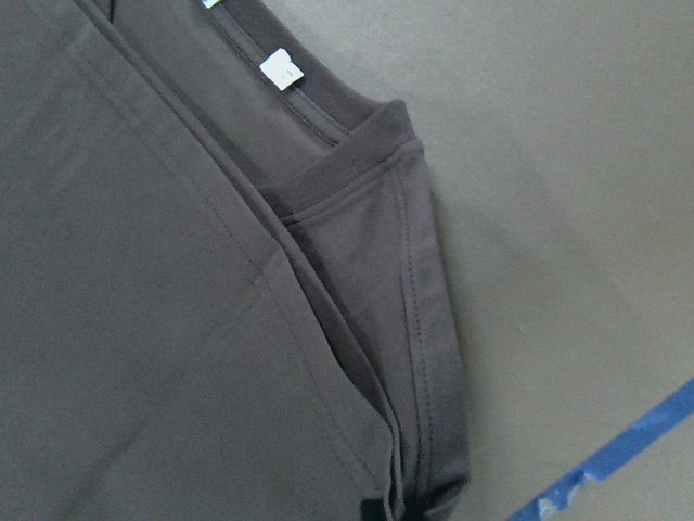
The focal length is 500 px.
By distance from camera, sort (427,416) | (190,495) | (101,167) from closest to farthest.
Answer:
1. (427,416)
2. (190,495)
3. (101,167)

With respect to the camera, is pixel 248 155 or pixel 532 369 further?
pixel 248 155

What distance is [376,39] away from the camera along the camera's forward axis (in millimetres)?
233

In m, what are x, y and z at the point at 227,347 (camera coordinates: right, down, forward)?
(-0.059, 0.043, 0.244)

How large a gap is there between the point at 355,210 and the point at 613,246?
0.111 m

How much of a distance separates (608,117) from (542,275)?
7.2 cm

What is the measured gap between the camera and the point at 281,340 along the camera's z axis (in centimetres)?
23.7

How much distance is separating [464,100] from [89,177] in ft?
0.650

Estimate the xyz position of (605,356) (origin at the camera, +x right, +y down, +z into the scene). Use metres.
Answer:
(0.108, 0.041, 0.210)

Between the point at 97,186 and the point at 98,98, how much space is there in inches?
1.89

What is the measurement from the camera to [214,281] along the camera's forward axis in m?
0.248

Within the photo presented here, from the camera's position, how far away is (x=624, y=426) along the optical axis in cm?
20.8

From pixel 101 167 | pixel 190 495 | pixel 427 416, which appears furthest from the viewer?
pixel 101 167

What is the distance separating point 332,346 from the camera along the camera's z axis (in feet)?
0.747

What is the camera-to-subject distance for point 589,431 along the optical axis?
0.211 metres

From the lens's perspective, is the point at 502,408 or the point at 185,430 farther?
the point at 185,430

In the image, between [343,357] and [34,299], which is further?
[34,299]

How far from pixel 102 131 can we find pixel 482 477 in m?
0.256

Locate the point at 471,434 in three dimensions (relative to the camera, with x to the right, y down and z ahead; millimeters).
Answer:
(54, 77, 219)

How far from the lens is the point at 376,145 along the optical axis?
22.4cm

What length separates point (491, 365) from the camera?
218mm

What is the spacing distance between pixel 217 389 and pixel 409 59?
0.593ft

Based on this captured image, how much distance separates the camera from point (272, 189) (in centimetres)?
23.8
